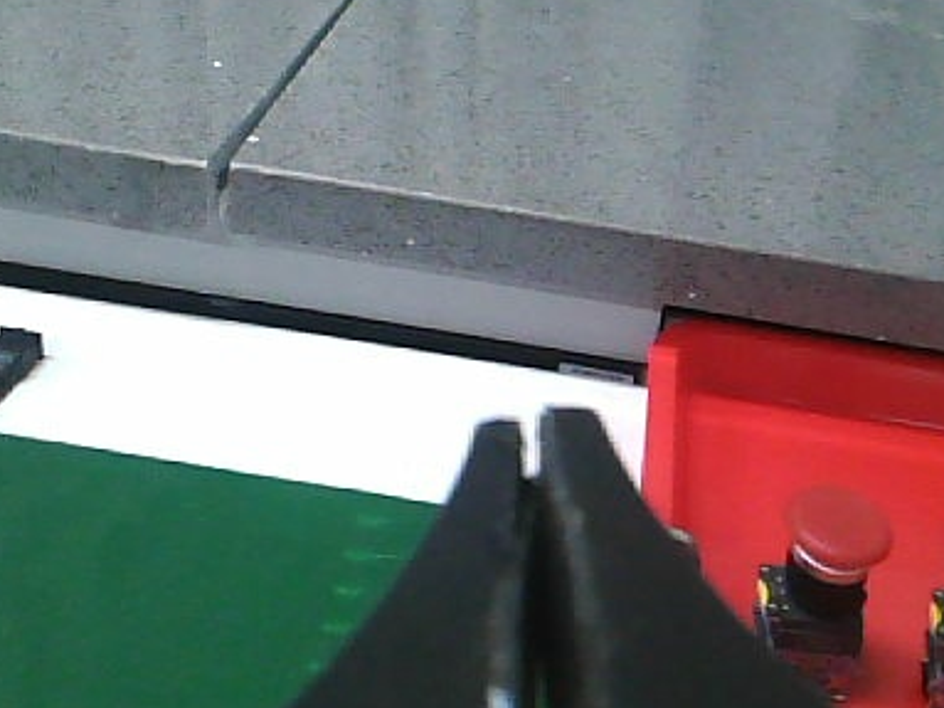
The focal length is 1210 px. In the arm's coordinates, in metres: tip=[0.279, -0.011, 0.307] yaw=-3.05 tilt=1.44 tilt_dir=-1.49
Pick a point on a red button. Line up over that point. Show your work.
Red button: pixel (839, 526)
Where the gripper would land: below the picture
Gap right in the picture ~ 0.121 m
Gap up in the picture ~ 0.235 m
Picture right, in the arm's axes = (cos(yaw), sin(yaw)) = (cos(-3.05), sin(-3.05)) = (-0.996, -0.091)
Picture up, in the arm's axes = (-sin(yaw), cos(yaw)) = (0.091, -0.996)
Move = gap right * picture right + gap up * picture up = 0.121 * (-0.996, -0.091) + 0.235 * (0.091, -0.996) = (-0.099, -0.245) m
Target = tip + move = (0.279, -0.011) + (-0.099, -0.245) = (0.180, -0.256) m
Length of the move = sqrt((-0.099)**2 + (-0.245)**2) = 0.264 m
Lined up already (within 0.02 m)? 0.264 >= 0.02, so no
